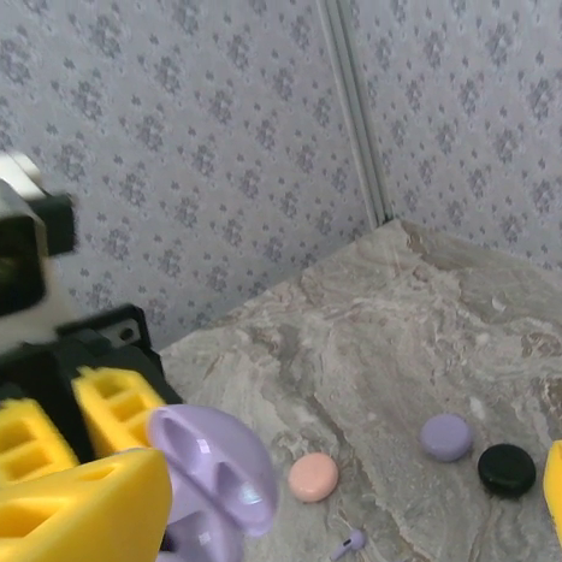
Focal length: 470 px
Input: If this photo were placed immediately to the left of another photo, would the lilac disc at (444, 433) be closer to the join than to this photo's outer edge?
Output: Yes.
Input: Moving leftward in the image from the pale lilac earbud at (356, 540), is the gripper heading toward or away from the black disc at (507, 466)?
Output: Away from.
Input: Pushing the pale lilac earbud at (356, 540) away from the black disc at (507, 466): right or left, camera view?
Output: Left.
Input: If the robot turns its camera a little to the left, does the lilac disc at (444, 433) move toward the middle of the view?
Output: No.
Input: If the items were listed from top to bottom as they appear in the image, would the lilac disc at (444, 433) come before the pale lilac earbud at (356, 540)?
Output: Yes.
